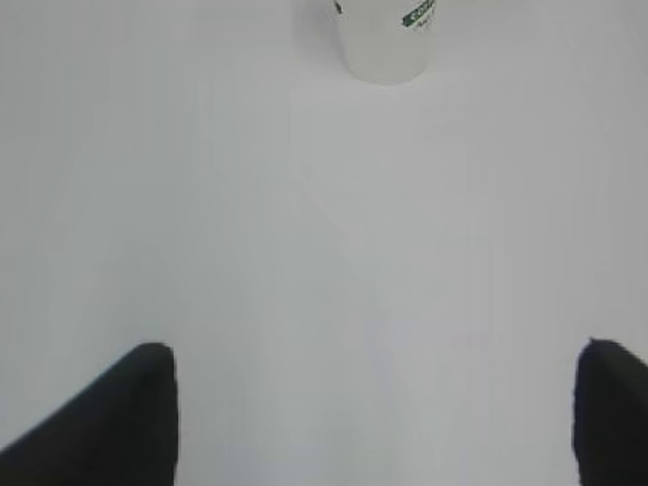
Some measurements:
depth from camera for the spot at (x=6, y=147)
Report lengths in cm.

About 48.3 cm.

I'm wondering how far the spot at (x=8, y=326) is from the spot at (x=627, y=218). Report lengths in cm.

Close to 34.6 cm.

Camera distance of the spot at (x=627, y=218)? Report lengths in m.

0.420 m or so.

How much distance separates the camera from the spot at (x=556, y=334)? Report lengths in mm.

381 mm or so.

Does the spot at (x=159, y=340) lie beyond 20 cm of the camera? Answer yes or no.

yes

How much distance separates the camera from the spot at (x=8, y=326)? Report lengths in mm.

Its depth is about 408 mm.

